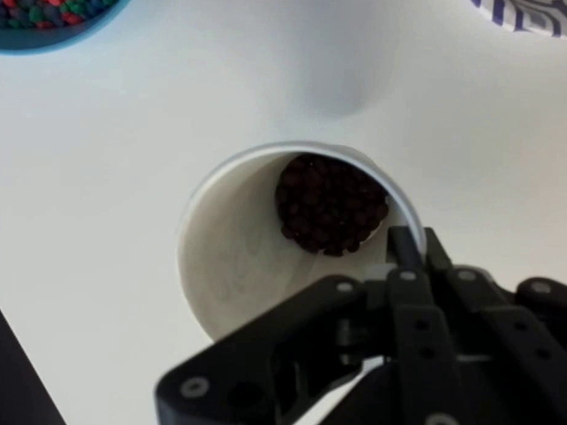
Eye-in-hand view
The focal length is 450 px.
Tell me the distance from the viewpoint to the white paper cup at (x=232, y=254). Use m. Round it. Maybe 0.19 m.
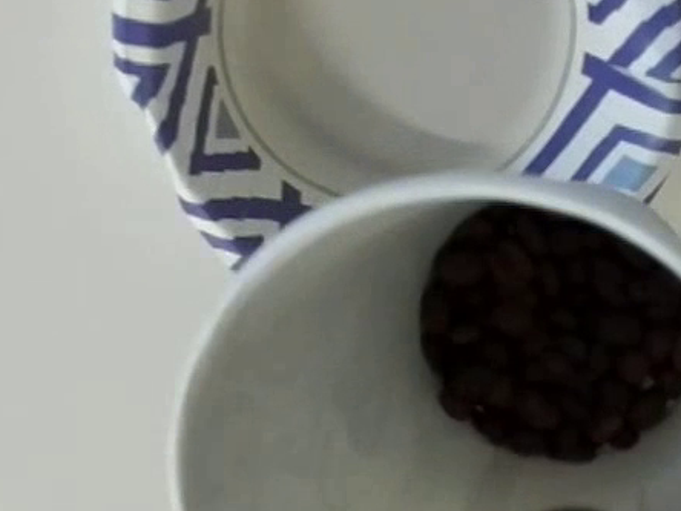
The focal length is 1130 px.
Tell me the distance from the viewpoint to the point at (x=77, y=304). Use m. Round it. Maybe 0.35 m.
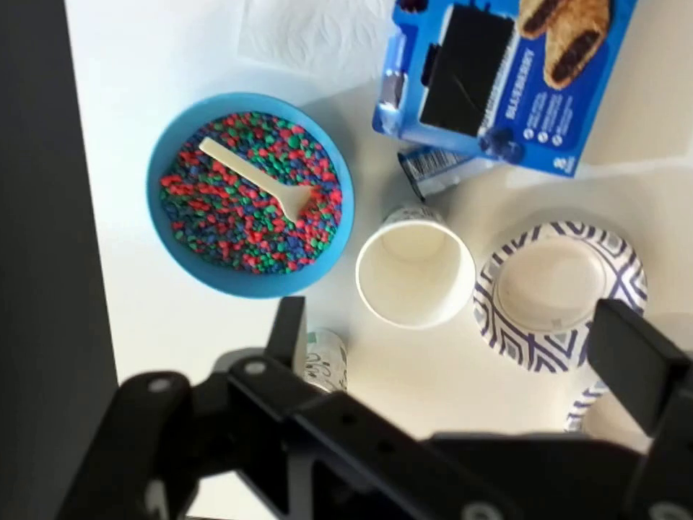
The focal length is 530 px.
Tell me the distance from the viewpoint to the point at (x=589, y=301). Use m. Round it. Maybe 0.50 m.
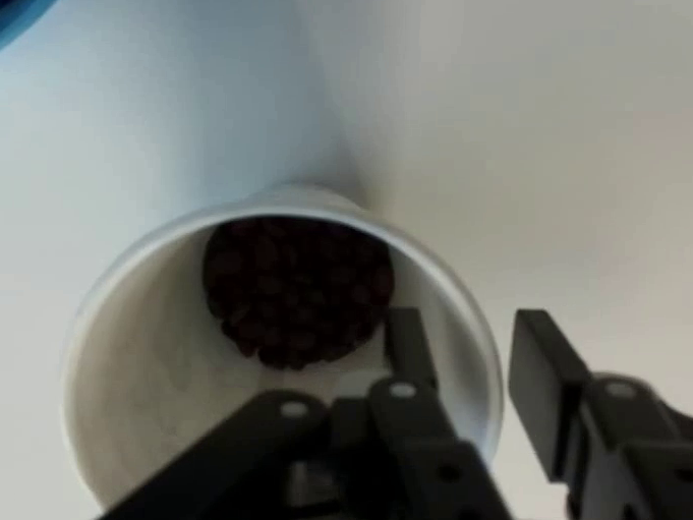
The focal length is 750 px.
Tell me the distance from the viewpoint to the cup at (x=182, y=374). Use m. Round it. Maybe 0.21 m.
